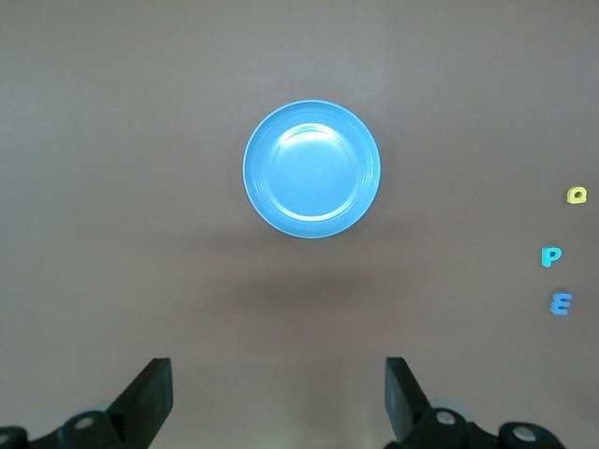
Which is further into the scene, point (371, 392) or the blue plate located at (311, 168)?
Point (371, 392) is more distant.
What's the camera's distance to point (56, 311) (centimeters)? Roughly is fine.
Approximately 59 centimeters.
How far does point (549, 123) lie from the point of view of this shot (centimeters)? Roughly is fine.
I'd estimate 53 centimeters.
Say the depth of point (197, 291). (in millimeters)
Depth: 582 millimeters.
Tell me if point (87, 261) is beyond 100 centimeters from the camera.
No
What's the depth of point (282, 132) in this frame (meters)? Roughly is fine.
That's 0.52 meters.
